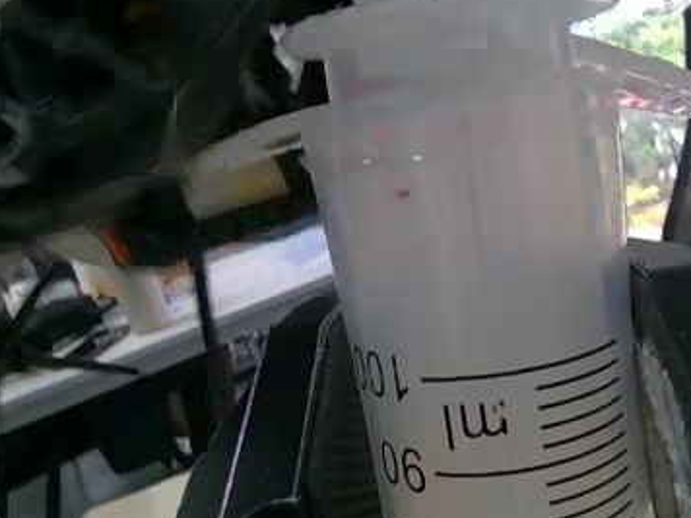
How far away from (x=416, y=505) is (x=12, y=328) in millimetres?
201

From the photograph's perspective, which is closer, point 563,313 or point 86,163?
point 563,313

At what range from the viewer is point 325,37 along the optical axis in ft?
0.26

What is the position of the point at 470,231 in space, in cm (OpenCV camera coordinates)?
(1.2, -0.3, 7.5)

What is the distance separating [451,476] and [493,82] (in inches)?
1.60

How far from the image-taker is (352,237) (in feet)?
0.27

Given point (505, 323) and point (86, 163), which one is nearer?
point (505, 323)

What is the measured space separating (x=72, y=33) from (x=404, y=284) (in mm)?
61

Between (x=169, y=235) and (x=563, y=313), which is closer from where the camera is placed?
(x=563, y=313)

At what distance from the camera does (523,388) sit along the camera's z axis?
77 mm

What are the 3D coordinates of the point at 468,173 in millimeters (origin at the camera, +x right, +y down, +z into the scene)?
(12, -8, 74)

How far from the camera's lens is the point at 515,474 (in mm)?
78

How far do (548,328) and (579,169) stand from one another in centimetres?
1.6

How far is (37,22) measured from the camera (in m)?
0.11

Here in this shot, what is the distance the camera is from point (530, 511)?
0.08 meters

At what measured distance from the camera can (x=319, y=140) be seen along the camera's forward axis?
81 millimetres

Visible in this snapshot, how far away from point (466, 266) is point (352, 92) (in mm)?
22

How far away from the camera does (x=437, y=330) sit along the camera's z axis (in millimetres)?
77

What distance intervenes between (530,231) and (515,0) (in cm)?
2.3

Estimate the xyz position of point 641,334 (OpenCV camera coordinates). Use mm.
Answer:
(33, 8, 83)

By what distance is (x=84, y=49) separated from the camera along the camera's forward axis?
0.11m
